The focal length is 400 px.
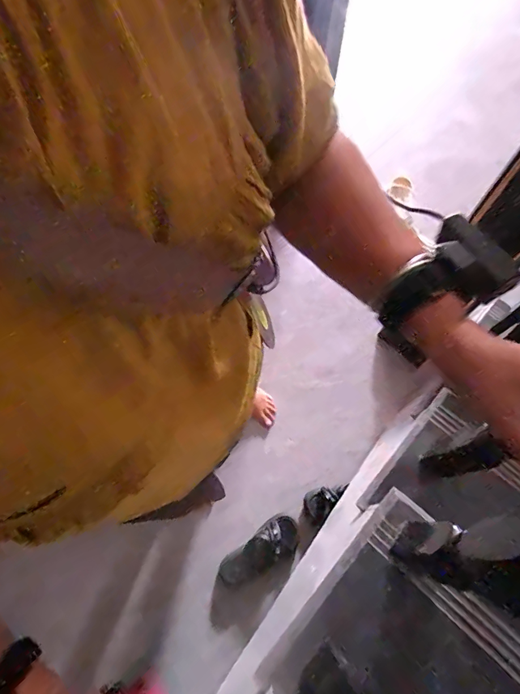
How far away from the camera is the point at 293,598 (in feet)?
3.101

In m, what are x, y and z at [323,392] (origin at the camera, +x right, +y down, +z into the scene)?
(0.183, 0.132, 1.171)

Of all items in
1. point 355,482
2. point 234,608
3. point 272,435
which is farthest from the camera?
point 272,435

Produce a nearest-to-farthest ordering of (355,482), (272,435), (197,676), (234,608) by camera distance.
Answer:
(197,676)
(234,608)
(355,482)
(272,435)

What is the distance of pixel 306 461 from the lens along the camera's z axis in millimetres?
1124

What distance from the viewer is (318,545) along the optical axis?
1002 mm

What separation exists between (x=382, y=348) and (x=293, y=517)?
0.509m

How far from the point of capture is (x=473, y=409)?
2.278ft

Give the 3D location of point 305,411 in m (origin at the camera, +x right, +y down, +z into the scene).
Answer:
(0.131, 0.187, 1.175)

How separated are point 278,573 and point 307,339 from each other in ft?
2.049

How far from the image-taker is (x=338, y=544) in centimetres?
99.2

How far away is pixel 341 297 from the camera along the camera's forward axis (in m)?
1.164

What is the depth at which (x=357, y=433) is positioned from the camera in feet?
3.589

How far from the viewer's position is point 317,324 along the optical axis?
1.201 m

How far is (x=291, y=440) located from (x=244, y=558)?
1.070 ft

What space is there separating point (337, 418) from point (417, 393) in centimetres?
22.7

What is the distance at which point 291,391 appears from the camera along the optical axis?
1.209m

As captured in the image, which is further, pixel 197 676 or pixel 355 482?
pixel 355 482

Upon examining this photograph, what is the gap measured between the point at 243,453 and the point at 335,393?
315 mm

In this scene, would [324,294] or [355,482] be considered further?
[324,294]

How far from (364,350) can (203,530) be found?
0.649 metres

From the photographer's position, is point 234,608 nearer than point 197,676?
No

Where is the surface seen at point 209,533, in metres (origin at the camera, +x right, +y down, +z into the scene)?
(-0.131, 0.489, 1.060)
